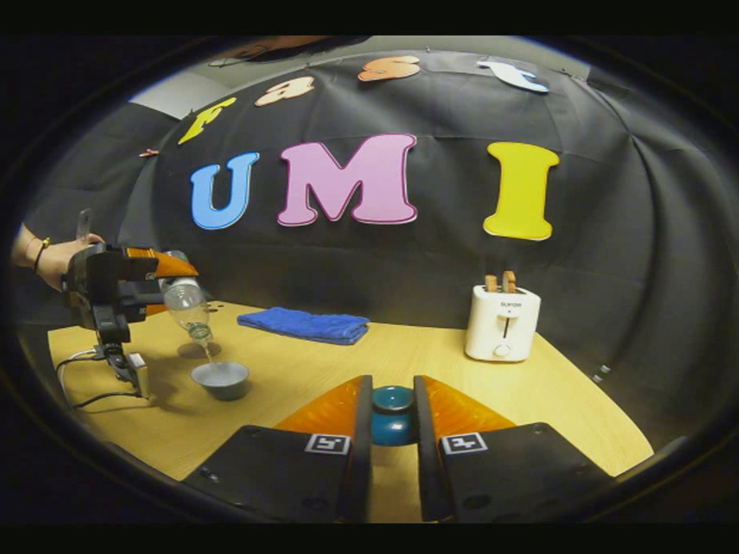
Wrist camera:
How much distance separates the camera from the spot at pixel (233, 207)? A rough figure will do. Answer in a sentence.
The spot at pixel (233, 207) sits about 66 centimetres away.
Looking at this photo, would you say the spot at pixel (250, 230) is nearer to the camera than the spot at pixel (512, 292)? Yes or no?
No
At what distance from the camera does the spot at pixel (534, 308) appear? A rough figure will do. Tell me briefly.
Roughly 34 centimetres.
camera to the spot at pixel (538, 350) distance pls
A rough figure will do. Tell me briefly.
Roughly 41 centimetres.
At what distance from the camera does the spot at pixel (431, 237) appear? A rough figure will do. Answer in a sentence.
Its depth is about 55 centimetres.
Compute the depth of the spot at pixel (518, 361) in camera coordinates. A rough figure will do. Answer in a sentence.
Its depth is about 37 centimetres.
